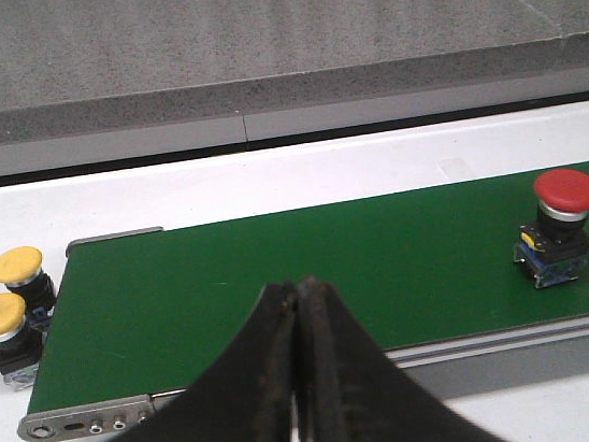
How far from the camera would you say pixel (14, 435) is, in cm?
The camera is 39 cm from pixel (14, 435).
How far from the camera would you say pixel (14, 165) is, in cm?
The camera is 62 cm from pixel (14, 165).
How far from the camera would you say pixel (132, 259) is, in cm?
The camera is 42 cm from pixel (132, 259).
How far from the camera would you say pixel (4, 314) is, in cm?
The camera is 38 cm from pixel (4, 314).
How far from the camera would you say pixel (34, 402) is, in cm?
The camera is 33 cm from pixel (34, 402).
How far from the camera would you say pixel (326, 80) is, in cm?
The camera is 59 cm from pixel (326, 80).
